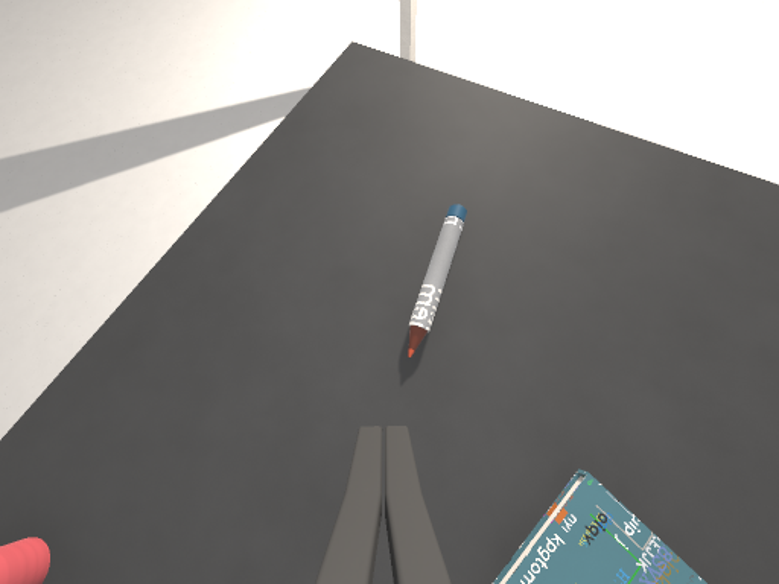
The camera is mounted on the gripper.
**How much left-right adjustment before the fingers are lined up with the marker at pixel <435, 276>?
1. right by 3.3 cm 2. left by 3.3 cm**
1. right by 3.3 cm

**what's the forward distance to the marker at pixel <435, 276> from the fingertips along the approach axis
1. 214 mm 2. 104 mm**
2. 104 mm

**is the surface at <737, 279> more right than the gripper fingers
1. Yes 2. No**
1. Yes

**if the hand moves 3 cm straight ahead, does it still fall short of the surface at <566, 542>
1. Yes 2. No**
2. No

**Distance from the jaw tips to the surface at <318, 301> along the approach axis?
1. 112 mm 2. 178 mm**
1. 112 mm

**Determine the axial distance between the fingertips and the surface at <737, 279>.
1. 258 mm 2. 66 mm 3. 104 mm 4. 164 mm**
3. 104 mm

